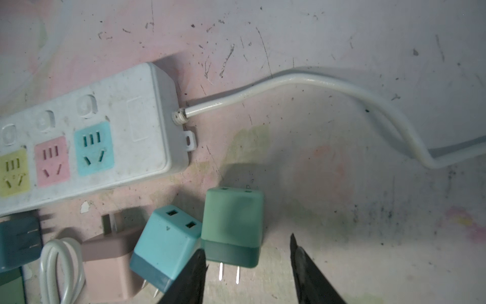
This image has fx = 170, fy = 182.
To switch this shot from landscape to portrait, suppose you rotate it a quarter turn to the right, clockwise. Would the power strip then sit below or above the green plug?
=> above
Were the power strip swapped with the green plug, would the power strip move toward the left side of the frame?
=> no
